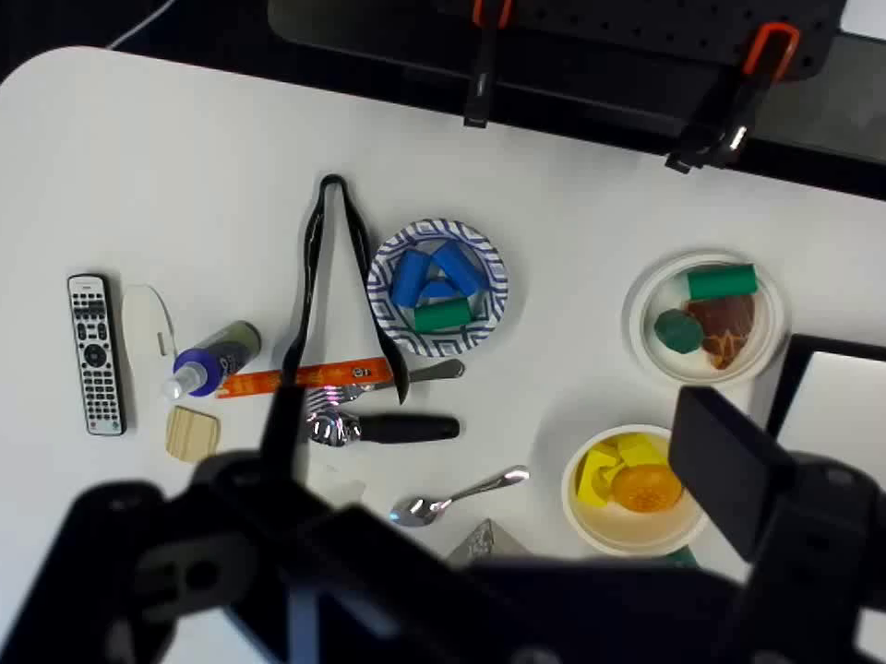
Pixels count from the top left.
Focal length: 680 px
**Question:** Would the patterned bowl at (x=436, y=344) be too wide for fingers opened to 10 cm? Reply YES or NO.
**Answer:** YES

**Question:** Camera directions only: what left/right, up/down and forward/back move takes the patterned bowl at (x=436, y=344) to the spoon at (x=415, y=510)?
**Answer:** 1.7 cm left, 20.2 cm down and 6.5 cm forward

